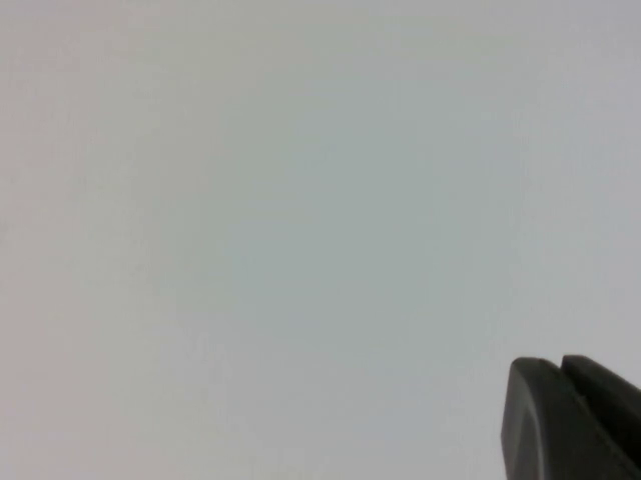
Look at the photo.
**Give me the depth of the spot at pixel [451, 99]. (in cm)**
35.2

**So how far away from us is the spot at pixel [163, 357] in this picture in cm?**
35.8

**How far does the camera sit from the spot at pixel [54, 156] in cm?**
35.7

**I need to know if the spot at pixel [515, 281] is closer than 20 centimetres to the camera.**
no

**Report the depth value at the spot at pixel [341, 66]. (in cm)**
35.2

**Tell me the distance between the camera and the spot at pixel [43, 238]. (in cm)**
35.8

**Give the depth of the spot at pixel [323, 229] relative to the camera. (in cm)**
35.5

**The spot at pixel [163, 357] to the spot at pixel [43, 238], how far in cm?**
10.0

